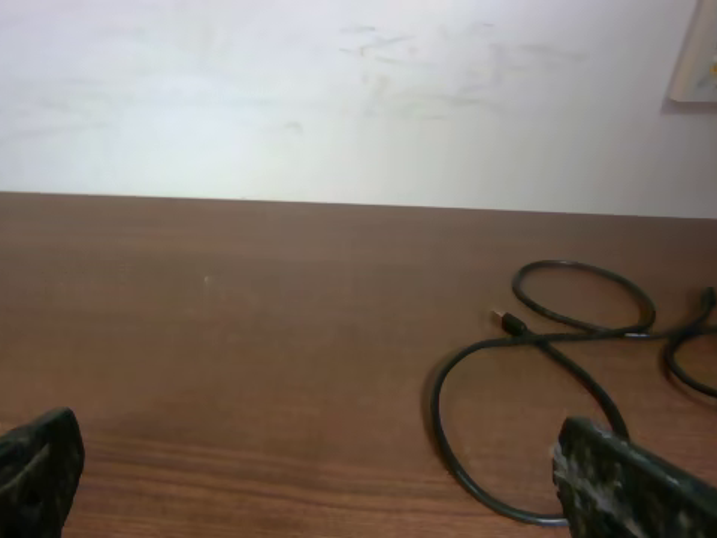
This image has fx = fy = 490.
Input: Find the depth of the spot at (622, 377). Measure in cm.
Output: around 37 cm
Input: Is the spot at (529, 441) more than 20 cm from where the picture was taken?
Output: yes
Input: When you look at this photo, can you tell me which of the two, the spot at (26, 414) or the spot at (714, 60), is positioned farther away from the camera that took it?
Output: the spot at (714, 60)
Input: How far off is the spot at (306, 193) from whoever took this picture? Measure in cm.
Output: around 62 cm
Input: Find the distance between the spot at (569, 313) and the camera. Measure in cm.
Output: around 44 cm
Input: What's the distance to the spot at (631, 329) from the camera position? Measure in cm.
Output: around 42 cm
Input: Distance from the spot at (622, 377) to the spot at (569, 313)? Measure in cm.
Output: around 8 cm
